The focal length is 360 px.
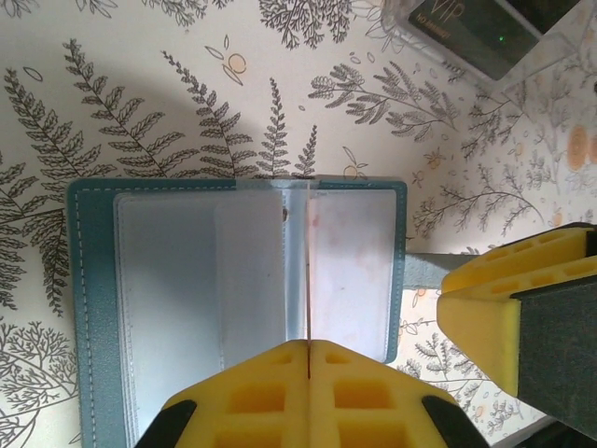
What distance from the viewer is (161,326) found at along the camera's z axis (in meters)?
0.14

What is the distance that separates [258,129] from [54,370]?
0.379 feet

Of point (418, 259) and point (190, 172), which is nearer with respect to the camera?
point (190, 172)

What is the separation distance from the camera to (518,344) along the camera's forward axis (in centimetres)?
12.0

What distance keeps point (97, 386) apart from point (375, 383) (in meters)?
0.11

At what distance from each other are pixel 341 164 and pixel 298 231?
42mm

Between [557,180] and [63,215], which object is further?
[557,180]

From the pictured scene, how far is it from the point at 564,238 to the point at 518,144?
138 mm

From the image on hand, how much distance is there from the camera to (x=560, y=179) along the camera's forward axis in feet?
1.00

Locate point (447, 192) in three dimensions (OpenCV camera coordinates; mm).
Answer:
(91, -20, 225)

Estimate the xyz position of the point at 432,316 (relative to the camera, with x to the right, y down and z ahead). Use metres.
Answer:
(0.084, 0.059, 0.233)

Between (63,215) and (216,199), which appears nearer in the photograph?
(63,215)

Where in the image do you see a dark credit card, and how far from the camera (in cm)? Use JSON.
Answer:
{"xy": [447, 22], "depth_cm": 18.1}

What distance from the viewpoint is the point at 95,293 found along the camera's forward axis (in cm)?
12.5

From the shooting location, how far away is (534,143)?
275mm

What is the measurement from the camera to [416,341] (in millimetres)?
227

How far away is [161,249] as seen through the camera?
0.439 ft

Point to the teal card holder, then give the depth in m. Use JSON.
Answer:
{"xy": [91, 309], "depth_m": 0.125}

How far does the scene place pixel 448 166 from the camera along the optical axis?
0.731 feet
